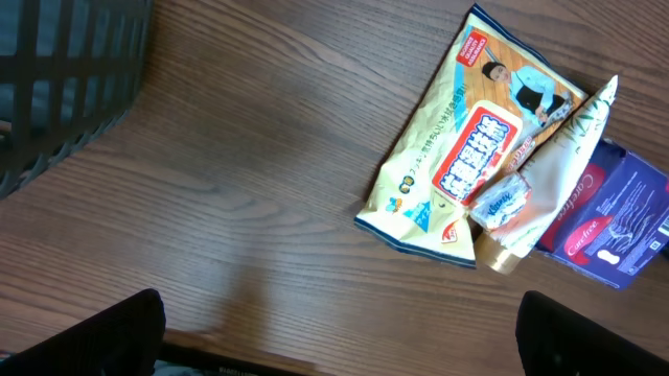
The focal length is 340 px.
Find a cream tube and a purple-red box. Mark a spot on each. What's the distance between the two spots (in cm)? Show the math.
Cream tube: pixel (551, 171), depth: about 33.2 cm
Purple-red box: pixel (604, 236), depth: about 35.4 cm
Gap in the image plane: about 9.8 cm
Depth gap = 35.4 - 33.2 = 2.2 cm
Straight-line distance = sqrt(gap in the image plane^2 + depth gap^2) = sqrt(9.8^2 + 2.2^2) = 10.0 cm
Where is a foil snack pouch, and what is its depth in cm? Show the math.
Pixel: (498, 103)
Edge pixels: (399, 250), (531, 49)
Span in pixels = sqrt((531 - 399)^2 + (250 - 49)^2) = 240 px
Real span: about 23.4 cm
Distance from the camera = focal length * real span / span in pixels = 340 * 23.4 / 240 = 33.1 cm
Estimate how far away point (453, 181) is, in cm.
34.5
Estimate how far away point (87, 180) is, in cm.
32.1
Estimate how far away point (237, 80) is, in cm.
30.7
